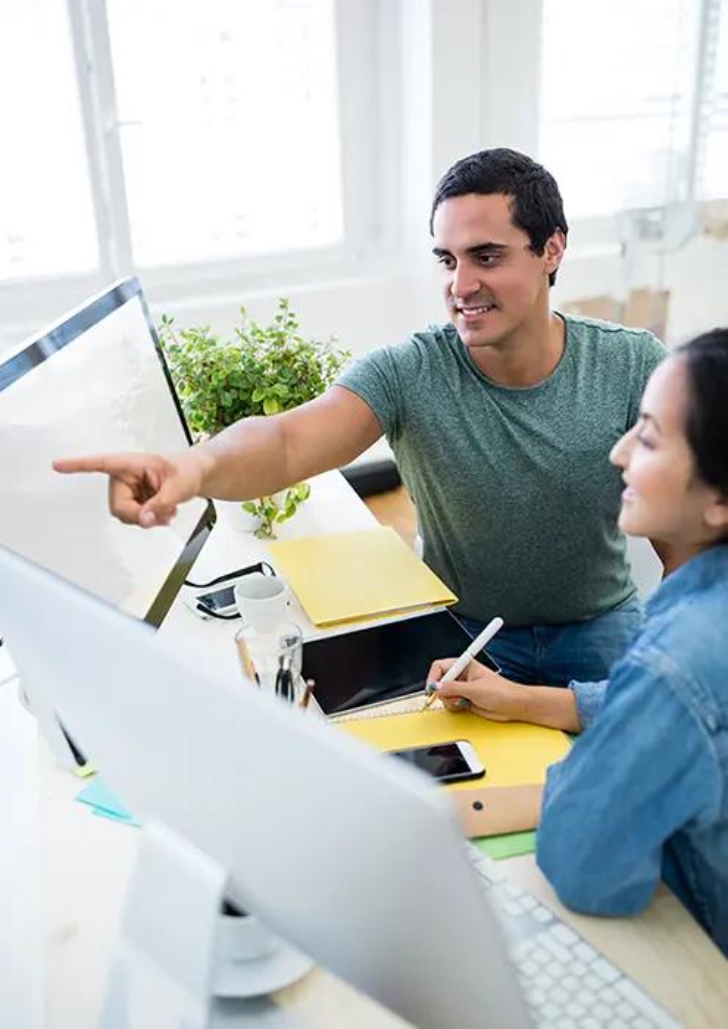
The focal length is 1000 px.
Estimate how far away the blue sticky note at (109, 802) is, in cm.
103.1
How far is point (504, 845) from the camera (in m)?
0.958
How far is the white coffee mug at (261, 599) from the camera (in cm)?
132.2
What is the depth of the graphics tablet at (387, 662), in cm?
129.1
